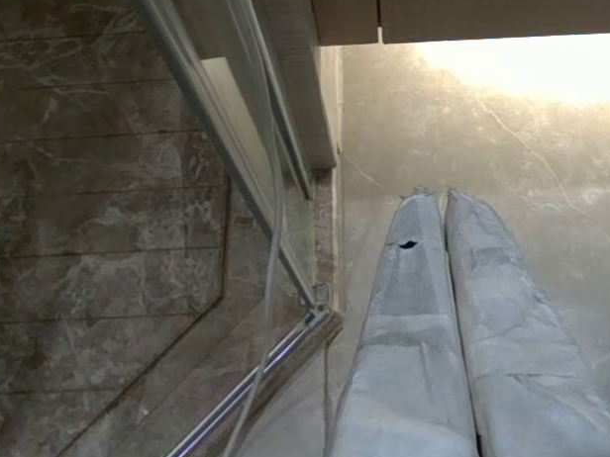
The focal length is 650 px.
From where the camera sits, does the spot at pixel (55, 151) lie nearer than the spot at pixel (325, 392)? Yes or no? no
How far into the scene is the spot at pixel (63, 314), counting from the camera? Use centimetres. 73.5 cm
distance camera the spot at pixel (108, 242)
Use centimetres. 76.7 cm
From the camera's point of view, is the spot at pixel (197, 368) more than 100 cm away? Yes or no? no
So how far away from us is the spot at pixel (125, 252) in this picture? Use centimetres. 76.1 cm
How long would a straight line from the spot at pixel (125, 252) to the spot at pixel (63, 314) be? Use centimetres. 9.1 cm
